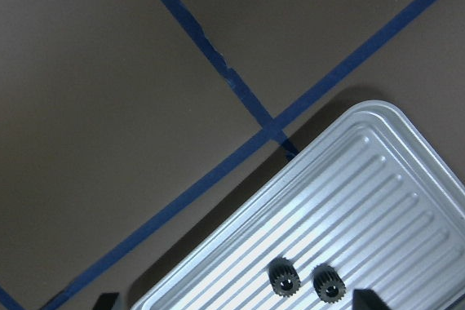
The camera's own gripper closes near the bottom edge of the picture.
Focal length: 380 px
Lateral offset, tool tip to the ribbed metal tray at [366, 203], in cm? 11 to the right
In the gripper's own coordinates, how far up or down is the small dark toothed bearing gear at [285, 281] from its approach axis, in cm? 5 down
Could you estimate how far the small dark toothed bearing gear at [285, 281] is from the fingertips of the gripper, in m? 0.14
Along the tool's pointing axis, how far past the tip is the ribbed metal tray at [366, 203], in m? 0.12
